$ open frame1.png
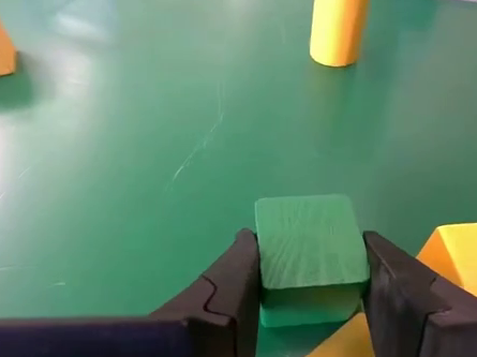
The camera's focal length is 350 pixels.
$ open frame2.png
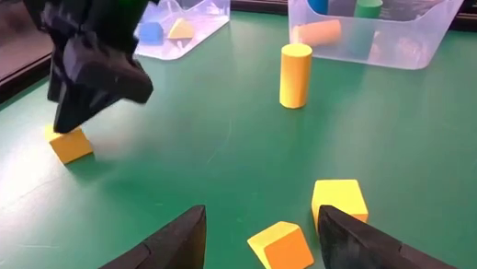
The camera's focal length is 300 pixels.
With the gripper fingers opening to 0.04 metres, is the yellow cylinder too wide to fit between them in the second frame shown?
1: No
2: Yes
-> 1
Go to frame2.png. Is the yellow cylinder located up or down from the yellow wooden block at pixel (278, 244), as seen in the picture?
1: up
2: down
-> 1
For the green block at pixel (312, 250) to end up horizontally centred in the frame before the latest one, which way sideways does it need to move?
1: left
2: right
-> 1
